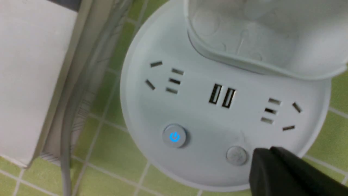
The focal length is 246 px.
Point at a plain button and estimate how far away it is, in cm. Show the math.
Location: (236, 155)
Edges: (227, 152), (247, 159)
Size in pixels = √((247 - 227)² + (159 - 152)²) = 21 px
True size ≈ 1.4 cm
Distance = focal length × true size / size in pixels = 246 × 1.4 / 21 = 16.4 cm
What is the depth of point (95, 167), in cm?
20.3
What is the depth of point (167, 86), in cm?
15.6
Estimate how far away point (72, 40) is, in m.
0.15
